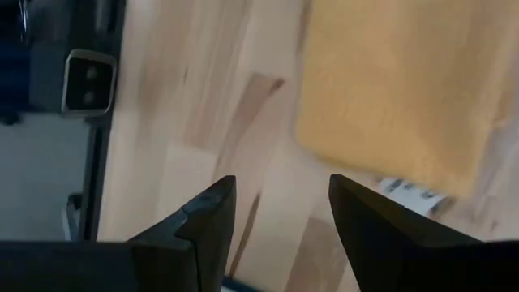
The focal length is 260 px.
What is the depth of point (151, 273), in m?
0.038
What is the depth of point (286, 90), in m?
0.204
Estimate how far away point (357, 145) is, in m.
0.207
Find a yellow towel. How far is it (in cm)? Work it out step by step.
Pixel: (409, 59)
Opposite edges: (304, 80), (502, 100)
Apparent size = √((502 − 304)² + (100 − 80)²) = 199 px
Actual size ≈ 14.3 cm
Distance = focal length × actual size / apparent size = 260 × 14.3 / 199 = 18.7 cm
